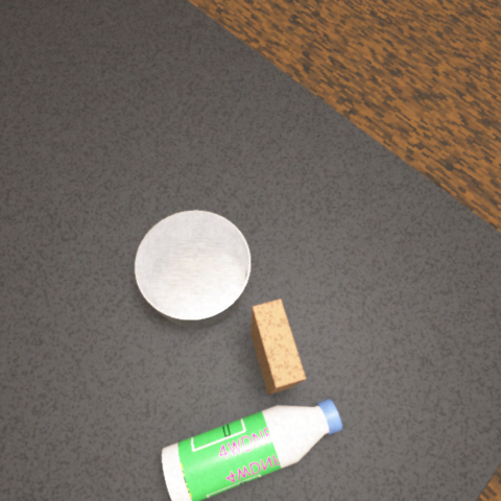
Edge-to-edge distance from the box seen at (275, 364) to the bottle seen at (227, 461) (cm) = 1.2
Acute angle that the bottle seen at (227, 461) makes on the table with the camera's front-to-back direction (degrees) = 69
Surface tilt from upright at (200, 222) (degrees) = 2
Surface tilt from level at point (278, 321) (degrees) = 0
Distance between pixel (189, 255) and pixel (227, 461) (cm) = 22.4
